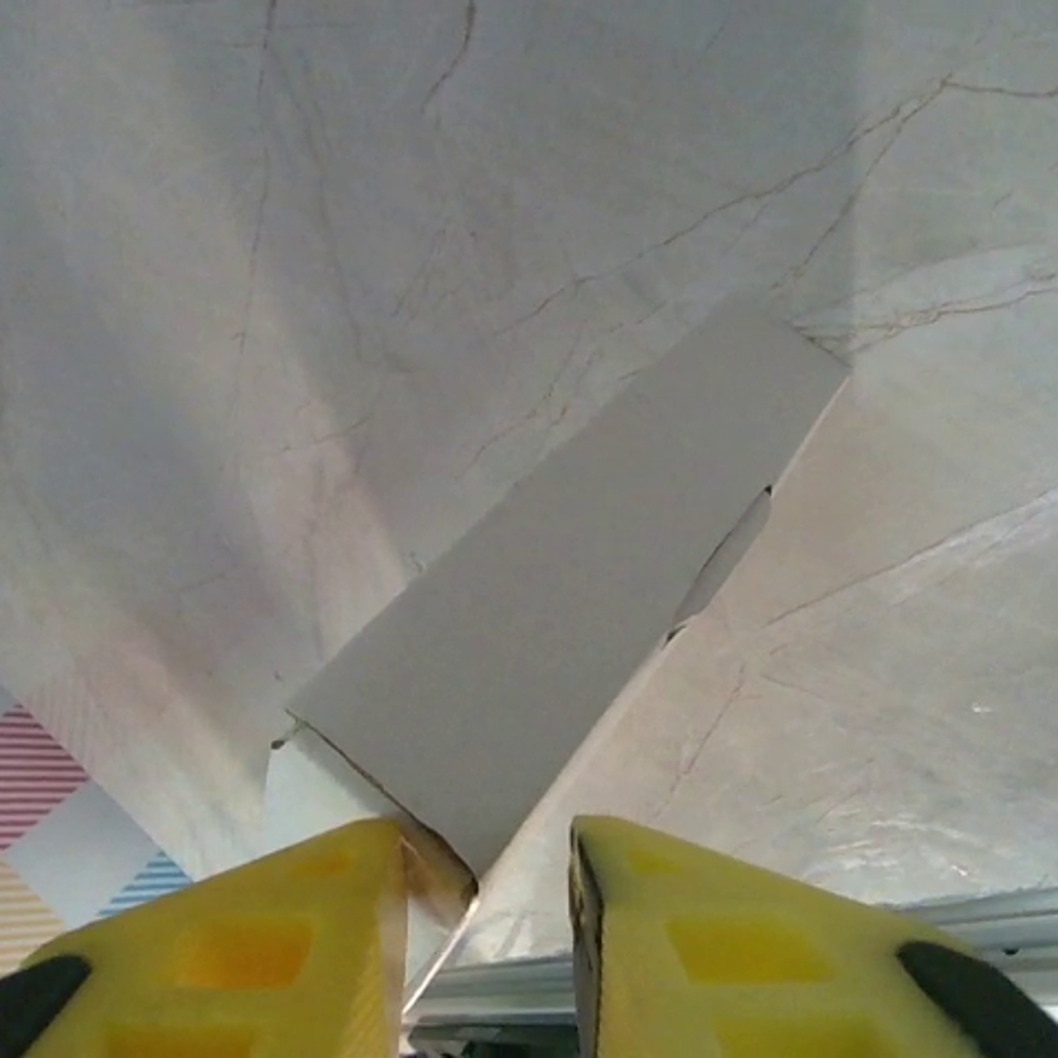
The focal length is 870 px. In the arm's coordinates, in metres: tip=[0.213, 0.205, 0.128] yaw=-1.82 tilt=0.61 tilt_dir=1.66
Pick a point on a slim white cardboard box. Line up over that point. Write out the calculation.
Slim white cardboard box: pixel (466, 695)
Spot straight below the gripper: (490, 858)
Offset right in the image ~ -0.010 m
Offset up in the image ~ 0.011 m
Image right, in the arm's axes = (cos(yaw), sin(yaw)) = (cos(-1.82), sin(-1.82)) = (-0.247, -0.969)
Image up, in the arm's axes = (-sin(yaw), cos(yaw)) = (0.969, -0.247)
Move = offset right * image right + offset up * image up = -0.010 * (-0.247, -0.969) + 0.011 * (0.969, -0.247) = (0.013, 0.007) m
Target = tip + move = (0.213, 0.205) + (0.013, 0.007) = (0.226, 0.212) m
Length of the move = sqrt(0.013**2 + 0.007**2) = 0.015 m
Lined up before the move (within 0.02 m)? 0.015 < 0.02, so yes
